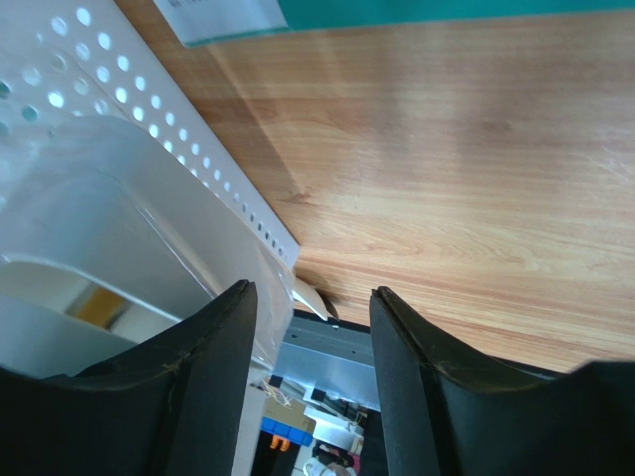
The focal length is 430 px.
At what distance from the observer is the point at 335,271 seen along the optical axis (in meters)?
0.300

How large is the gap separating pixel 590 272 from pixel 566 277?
0.042 ft

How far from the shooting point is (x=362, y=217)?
0.720 ft

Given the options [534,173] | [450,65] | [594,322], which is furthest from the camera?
[594,322]

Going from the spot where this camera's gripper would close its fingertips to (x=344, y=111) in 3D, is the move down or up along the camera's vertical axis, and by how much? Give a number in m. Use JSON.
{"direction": "up", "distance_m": 0.063}

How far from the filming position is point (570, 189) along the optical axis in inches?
5.96

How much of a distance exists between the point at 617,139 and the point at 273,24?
10.5 cm

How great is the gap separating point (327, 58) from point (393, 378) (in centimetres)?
9.9

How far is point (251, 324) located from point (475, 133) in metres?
0.099

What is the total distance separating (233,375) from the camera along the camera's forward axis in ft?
0.371

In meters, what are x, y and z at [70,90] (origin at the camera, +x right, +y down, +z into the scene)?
(-0.079, -0.047, 0.135)

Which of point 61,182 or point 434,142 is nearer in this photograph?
point 61,182

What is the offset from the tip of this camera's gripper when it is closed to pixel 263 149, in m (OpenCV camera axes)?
(-0.022, -0.057, 0.045)

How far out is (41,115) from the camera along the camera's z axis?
0.420 ft

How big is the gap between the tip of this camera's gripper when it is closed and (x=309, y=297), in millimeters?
177

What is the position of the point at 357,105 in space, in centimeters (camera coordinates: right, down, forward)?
(1.4, -4.7, 15.0)

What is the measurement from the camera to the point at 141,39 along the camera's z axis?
6.13 inches

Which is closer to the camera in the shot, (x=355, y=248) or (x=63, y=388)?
(x=63, y=388)

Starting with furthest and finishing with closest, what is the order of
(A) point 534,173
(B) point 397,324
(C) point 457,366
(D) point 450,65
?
1. (A) point 534,173
2. (D) point 450,65
3. (B) point 397,324
4. (C) point 457,366

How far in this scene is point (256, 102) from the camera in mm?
167

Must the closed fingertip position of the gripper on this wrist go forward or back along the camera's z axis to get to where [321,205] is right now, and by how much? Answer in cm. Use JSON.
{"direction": "forward", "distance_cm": 7.5}

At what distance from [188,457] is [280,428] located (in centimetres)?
421.4

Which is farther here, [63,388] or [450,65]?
[450,65]

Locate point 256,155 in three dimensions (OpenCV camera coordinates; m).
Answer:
(-0.029, -0.039, 0.202)

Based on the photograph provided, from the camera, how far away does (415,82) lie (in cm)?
13.3

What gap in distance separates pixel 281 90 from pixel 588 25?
0.315ft

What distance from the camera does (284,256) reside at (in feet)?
0.855
